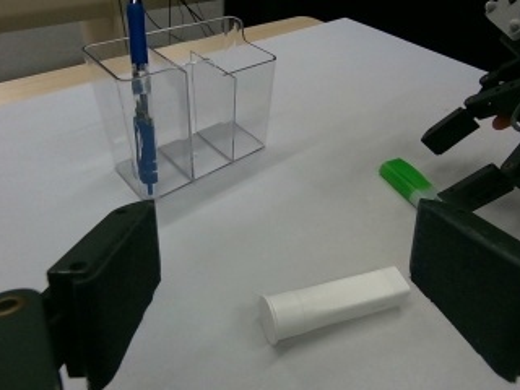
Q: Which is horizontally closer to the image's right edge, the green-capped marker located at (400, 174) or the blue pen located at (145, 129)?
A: the green-capped marker
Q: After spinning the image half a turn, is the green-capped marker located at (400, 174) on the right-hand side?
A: no
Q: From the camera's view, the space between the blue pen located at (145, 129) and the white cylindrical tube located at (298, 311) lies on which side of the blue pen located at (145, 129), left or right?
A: right
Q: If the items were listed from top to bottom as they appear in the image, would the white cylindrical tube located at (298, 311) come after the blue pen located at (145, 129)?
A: yes
